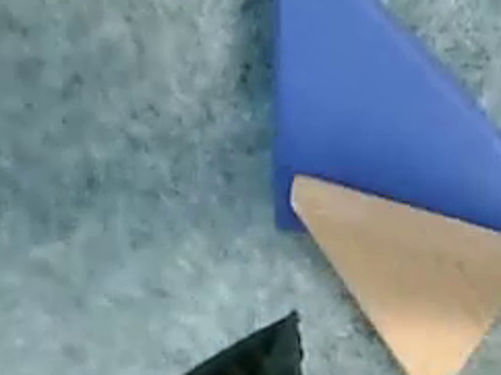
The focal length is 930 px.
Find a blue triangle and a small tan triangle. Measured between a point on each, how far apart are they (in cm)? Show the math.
Blue triangle: pixel (375, 119), depth ≈ 13.8 cm
Small tan triangle: pixel (431, 276), depth ≈ 14.5 cm
Gap in the image plane ≈ 2.5 cm
Depth gap = 14.5 - 13.8 = 0.7 cm
Distance = sqrt(gap in the image plane^2 + depth gap^2) = sqrt(2.5^2 + 0.7^2) = 2.6 cm
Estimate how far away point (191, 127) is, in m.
0.146
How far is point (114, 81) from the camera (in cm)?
14.4
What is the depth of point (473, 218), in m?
0.142
